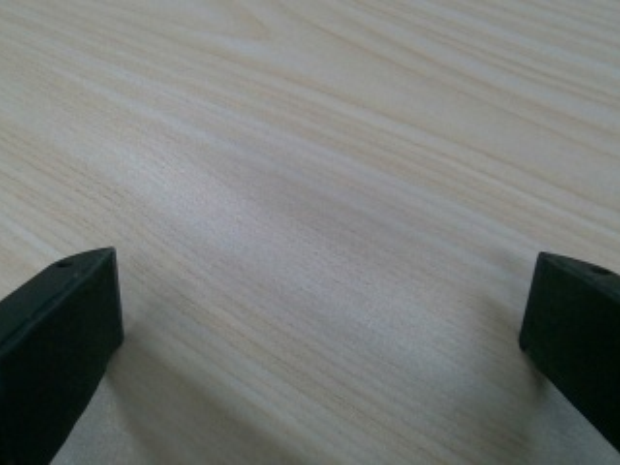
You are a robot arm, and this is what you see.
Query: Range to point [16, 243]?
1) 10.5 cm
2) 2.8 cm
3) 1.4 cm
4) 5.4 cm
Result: 1
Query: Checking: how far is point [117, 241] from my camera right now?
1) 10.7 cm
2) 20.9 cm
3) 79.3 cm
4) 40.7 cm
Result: 1
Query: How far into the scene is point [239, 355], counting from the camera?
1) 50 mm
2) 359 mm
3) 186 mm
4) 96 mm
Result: 4
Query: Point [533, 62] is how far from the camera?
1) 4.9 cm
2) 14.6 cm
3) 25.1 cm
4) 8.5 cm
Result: 2
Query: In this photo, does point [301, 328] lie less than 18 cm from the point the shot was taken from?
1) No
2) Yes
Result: 2
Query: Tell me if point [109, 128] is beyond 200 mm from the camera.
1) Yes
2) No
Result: 2
